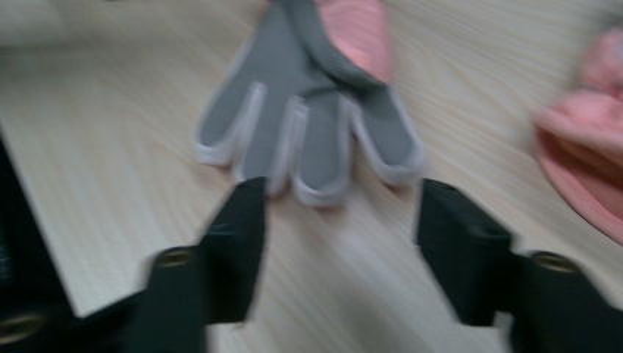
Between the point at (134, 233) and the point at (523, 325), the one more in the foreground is the point at (523, 325).
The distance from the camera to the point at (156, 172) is 186 millimeters.
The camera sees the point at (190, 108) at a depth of 214 millimeters.
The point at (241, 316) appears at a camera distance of 73 millimeters.
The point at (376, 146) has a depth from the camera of 155 millimeters.
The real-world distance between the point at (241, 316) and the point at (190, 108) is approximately 173 millimeters.
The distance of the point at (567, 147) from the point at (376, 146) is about 93 millimeters.
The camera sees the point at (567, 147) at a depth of 154 millimeters.
